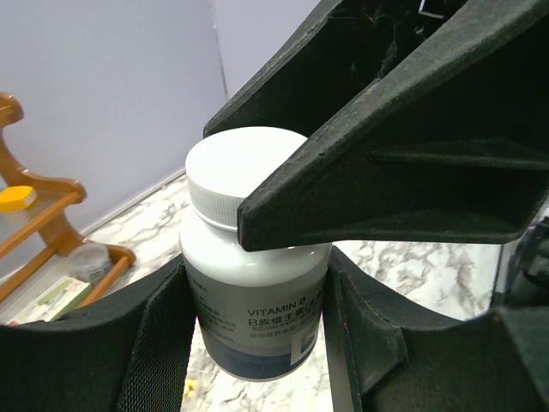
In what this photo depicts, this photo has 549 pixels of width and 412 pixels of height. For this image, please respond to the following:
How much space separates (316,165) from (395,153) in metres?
0.018

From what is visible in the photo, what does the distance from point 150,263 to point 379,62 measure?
0.571 metres

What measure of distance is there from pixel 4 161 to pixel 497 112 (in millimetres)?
648

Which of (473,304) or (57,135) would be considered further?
(57,135)

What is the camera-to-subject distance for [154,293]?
0.090 meters

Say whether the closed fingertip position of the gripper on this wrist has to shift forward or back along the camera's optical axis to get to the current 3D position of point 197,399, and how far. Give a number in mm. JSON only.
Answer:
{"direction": "forward", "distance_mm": 256}

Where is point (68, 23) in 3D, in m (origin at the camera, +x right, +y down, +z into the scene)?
(-0.367, -0.328, 0.583)

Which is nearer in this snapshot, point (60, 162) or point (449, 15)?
point (449, 15)

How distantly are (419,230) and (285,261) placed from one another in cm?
3.7

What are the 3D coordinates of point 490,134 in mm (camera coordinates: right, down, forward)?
(50, -18, 78)

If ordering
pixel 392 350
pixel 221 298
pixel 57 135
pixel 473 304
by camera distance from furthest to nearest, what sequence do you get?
pixel 57 135
pixel 473 304
pixel 221 298
pixel 392 350

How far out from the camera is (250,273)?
0.302ft

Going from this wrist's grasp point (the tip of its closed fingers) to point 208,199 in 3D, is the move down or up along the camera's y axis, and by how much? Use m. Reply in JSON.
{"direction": "up", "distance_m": 0.021}

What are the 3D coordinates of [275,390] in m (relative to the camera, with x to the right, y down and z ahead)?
(-0.002, 0.219, 0.408)

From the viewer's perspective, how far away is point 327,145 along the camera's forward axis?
70mm

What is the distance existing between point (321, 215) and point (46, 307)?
0.557 metres

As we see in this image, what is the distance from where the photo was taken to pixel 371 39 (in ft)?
0.384

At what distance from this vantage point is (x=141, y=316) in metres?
0.078

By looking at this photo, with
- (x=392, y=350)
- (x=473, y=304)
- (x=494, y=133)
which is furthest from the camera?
(x=473, y=304)

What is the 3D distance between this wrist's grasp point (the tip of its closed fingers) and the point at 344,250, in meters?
0.468

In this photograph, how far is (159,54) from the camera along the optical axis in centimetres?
75.2

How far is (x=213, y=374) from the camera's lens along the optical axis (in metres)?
0.430

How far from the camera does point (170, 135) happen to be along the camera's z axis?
2.770 ft

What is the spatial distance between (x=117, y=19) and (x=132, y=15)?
37mm

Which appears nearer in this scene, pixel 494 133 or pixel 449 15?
pixel 494 133

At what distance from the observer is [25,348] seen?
45 millimetres

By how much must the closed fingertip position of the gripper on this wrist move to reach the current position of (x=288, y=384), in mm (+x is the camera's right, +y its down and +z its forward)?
(21, 196, 264)
